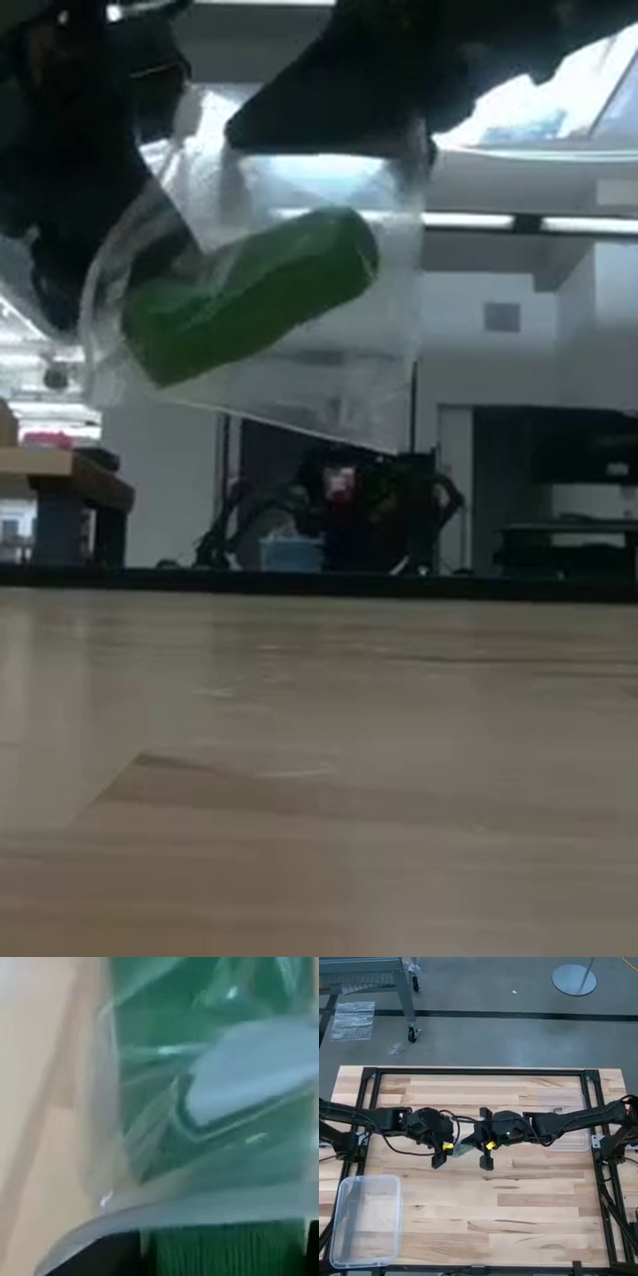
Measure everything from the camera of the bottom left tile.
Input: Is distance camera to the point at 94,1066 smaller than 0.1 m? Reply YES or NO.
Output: NO
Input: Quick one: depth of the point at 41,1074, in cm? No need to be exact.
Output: 28 cm or so.
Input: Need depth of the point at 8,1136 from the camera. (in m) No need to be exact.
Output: 0.25 m or so.
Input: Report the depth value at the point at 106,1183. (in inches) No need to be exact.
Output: Estimated at 10 in.
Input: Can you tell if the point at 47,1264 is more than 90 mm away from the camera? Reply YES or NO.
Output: YES
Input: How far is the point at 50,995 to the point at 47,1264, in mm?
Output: Roughly 165 mm.
